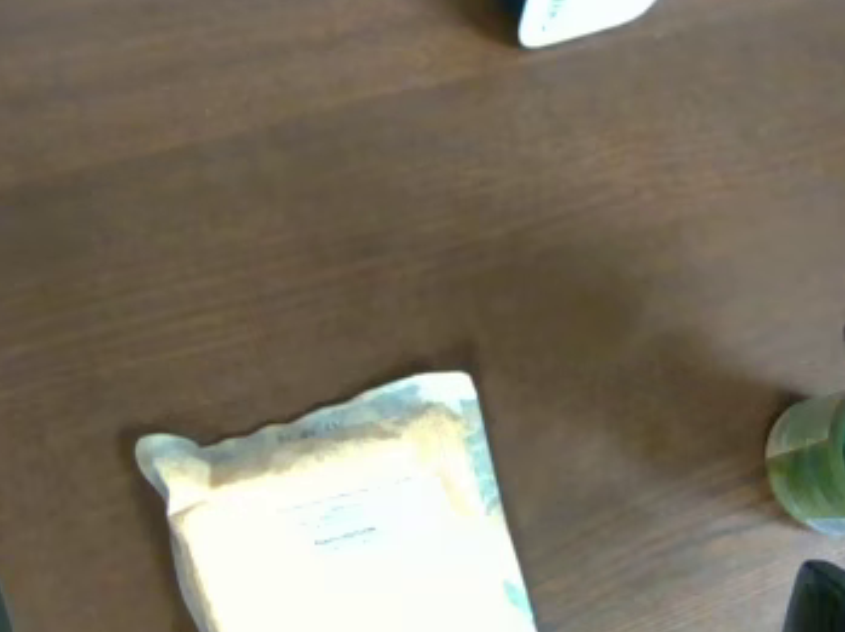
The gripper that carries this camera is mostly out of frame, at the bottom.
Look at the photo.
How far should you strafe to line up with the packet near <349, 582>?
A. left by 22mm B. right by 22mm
A.
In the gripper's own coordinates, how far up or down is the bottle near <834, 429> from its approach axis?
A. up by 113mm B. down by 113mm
B.
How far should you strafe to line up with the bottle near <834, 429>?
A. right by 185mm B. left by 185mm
A.
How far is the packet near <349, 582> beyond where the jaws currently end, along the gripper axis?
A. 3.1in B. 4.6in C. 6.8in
C.
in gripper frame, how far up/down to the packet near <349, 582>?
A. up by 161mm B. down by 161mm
B.
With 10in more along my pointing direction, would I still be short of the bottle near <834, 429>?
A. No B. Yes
A.
